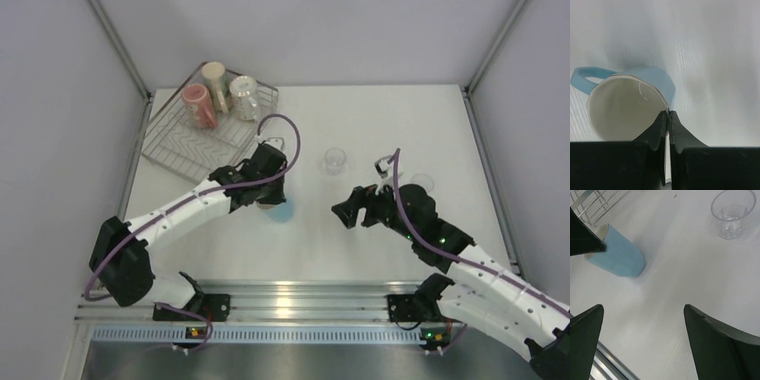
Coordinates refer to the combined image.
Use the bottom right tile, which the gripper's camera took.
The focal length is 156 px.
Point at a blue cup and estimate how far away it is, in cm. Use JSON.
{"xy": [619, 257], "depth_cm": 29.8}
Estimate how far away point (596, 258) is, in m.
0.28
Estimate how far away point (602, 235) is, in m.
0.29
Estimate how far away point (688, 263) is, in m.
0.32
